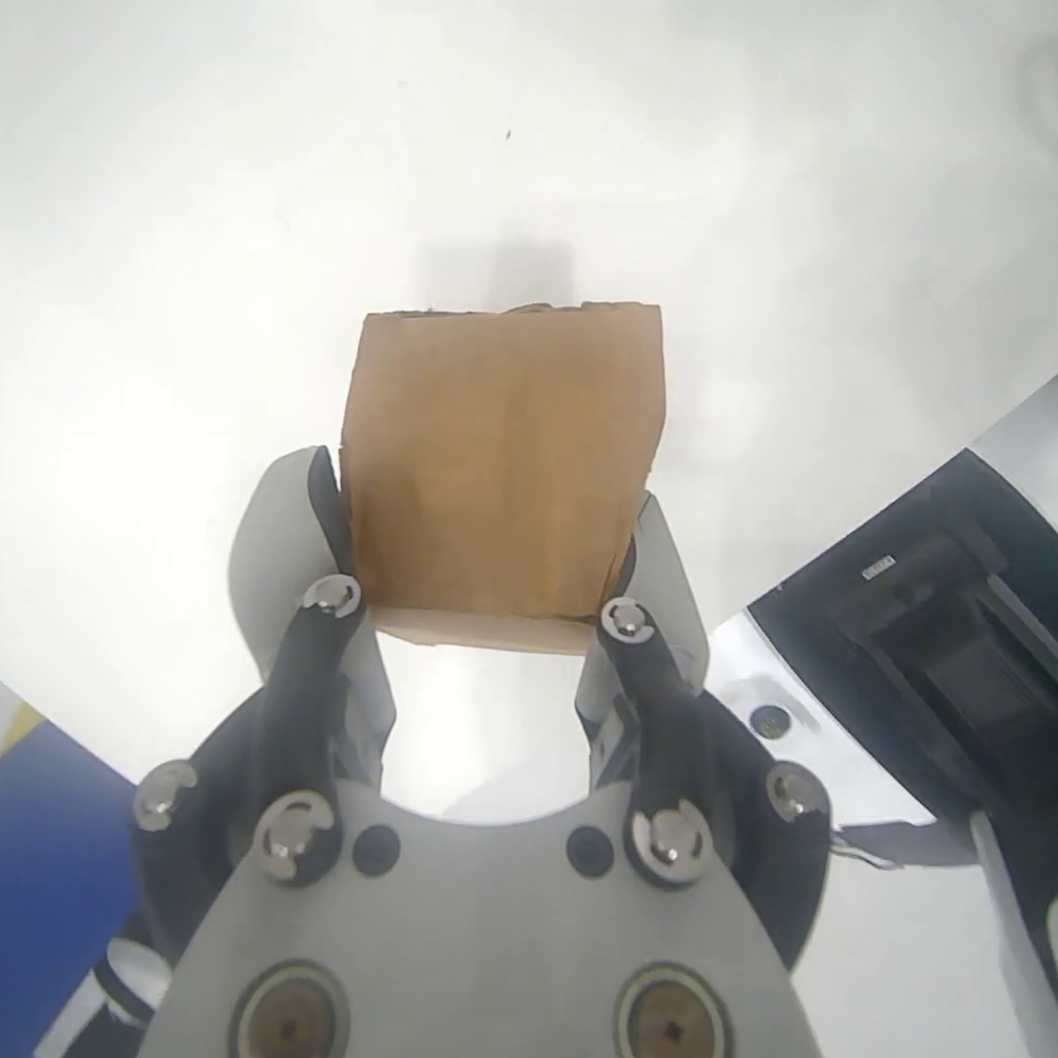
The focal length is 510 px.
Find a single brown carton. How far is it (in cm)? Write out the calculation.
Position in the image: (512, 399)
Edges: (502, 313), (502, 649)
Span in pixels = 649 − 313 = 336 px
True span ≈ 8.1 cm
Depth = focal length × true span / span in pixels = 510 × 8.1 / 336 = 12.3 cm
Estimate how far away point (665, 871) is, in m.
0.055
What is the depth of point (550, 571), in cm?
10.8
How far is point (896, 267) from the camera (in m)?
0.190
